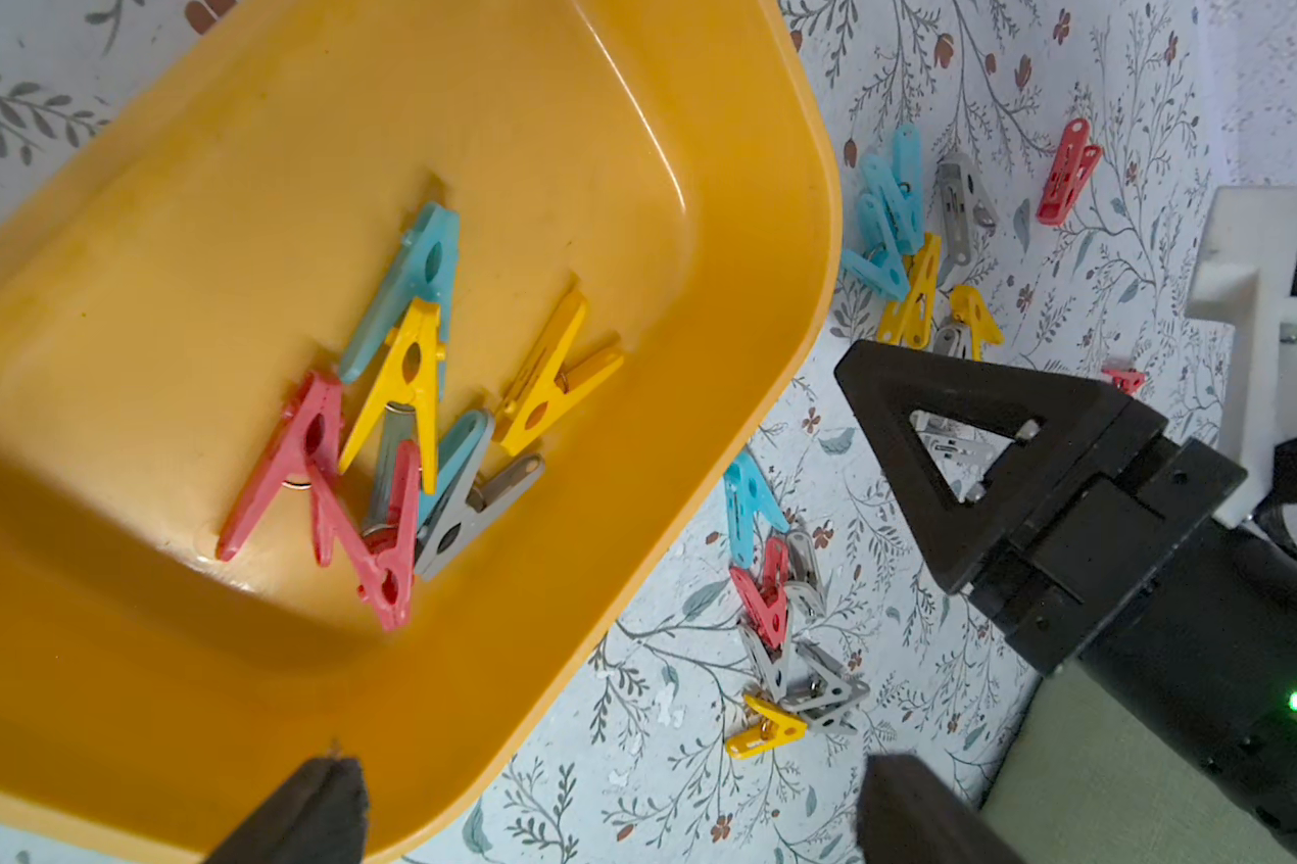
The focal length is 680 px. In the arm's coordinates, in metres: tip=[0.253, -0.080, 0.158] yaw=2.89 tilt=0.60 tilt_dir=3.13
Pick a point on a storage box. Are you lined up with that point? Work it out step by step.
Storage box: pixel (13, 646)
Going straight down, the gripper lands at: (362, 446)
Gap right in the picture ≈ -0.083 m
Gap up in the picture ≈ -0.017 m
Picture right, in the arm's axes = (cos(yaw), sin(yaw)) = (cos(2.89), sin(2.89)) = (-0.969, 0.249)
Picture up, in the arm's axes = (-sin(yaw), cos(yaw)) = (-0.249, -0.969)
Move = gap right × picture right + gap up × picture up = -0.083 × (-0.969, 0.249) + (-0.017) × (-0.249, -0.969) = (0.085, -0.004) m
Target = tip + move = (0.253, -0.080) + (0.085, -0.004) = (0.338, -0.084) m
Length of the move = √(0.085² + (-0.004)²) = 0.085 m
Lined up (within 0.02 m)? 0.085 ≥ 0.02, so no
